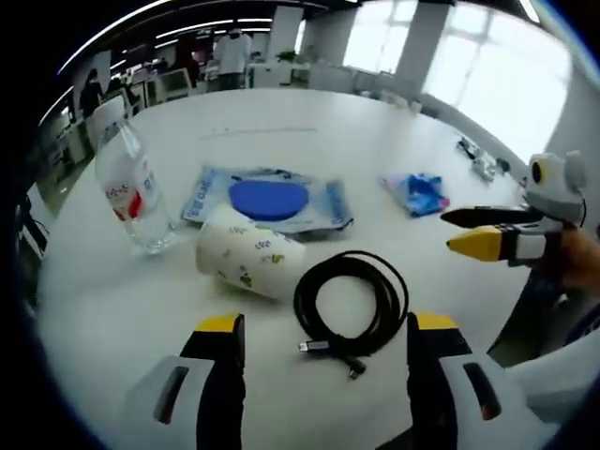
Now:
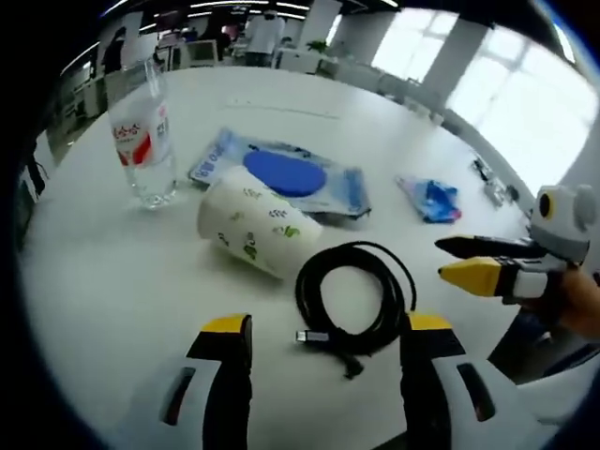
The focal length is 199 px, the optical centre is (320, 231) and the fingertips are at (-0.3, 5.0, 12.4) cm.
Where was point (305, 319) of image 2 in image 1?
[305, 331]
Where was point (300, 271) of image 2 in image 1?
[296, 288]
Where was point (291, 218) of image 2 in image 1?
[275, 247]
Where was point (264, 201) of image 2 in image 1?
[249, 235]
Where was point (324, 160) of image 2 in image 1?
[305, 178]
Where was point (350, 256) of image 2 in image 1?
[341, 266]
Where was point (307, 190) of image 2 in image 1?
[291, 211]
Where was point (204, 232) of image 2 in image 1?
[204, 269]
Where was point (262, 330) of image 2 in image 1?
[268, 347]
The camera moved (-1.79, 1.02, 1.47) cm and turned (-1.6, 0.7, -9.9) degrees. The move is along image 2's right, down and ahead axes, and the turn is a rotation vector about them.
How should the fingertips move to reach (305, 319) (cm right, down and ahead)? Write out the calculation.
Same point in image 1: (305, 331)
Lens distortion: small
Corrected for the turn = (305, 331) rotated by (1.6, -0.7, 9.9) degrees = (286, 320)
Disparity in x = 286 - 305 = -19 px
Pixels from centre = 286 - 320 = -34 px
Depth = (focal length * move right - pixels from centre * move ahead) / disparity = (199 * (-1.79) - (-34) * 1.47) / (-19) = (-356.21 - (-49.98)) / (-19) = -306.23 / (-19) = 16.1 cm
Right of the camera: about -1.3 cm
Down from the camera: about 7.7 cm
Offset = (right, down, depth) - fingertips = (-1.3, 7.7, 16.1) - (-0.3, 5.0, 12.4) = (-1.0, 2.7, 3.7) cm
Would closing now pinch that exact spot? no
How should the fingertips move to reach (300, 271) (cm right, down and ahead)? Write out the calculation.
Same point in image 1: (296, 288)
Lens distortion: too large to triangulate
Estimated depth: about 17.5 cm
Right of the camera = (x - centre x) * depth / focal length = (300 - 320) * 17.5 / 199 = -1.8 cm
Down from the camera = (y - centre y) * depth / focal length = (271 - 231) * 17.5 / 199 = 3.5 cm
Offset = (right, down, depth) - fingertips = (-1.8, 3.5, 17.5) - (-0.3, 5.0, 12.4) = (-1.5, -1.5, 5.1) cm
Would closing now pinch that exact spot? no
